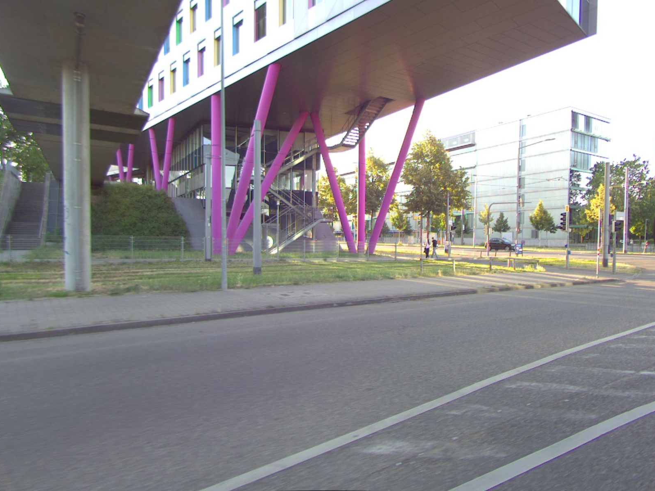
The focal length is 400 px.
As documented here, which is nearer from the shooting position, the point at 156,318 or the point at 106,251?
the point at 156,318

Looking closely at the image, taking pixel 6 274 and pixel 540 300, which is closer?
pixel 540 300

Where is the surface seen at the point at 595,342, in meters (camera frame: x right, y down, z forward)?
(4.25, 1.48, 6.39)

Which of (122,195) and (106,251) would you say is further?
(122,195)

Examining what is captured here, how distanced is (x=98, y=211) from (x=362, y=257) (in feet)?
71.2

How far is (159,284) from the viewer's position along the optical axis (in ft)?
39.6

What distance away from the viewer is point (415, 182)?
45536 mm

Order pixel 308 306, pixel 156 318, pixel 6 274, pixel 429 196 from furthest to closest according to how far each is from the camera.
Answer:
pixel 429 196 → pixel 6 274 → pixel 308 306 → pixel 156 318

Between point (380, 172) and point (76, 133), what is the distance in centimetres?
4575

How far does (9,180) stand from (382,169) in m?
39.9

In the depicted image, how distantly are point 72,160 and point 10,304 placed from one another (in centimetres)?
379

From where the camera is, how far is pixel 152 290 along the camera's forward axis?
11.0 m

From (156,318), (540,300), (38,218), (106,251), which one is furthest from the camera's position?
(38,218)

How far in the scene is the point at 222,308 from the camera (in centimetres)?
893

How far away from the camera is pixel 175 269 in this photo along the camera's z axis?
19.3 meters

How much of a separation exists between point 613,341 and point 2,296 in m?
12.5

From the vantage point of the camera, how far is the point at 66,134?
10538mm

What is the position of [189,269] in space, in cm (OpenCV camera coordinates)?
(-661, 109, 1928)

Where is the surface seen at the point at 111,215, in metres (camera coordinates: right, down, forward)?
(-17.62, -2.40, 32.88)

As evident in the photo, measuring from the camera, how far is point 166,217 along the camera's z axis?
34389mm

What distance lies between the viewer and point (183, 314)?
8.31 metres

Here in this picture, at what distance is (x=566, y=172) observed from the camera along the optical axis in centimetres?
7876

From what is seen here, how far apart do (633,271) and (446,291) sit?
55.6ft
